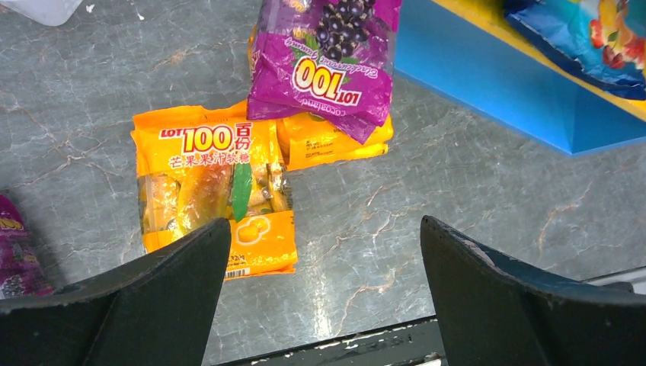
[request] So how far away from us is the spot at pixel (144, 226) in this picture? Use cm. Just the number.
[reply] 27.7
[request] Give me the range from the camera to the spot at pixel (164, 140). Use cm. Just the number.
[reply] 28.3
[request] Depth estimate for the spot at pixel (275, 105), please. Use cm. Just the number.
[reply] 29.6
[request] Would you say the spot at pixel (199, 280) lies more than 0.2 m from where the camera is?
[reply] no
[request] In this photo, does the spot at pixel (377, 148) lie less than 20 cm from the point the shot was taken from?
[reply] no
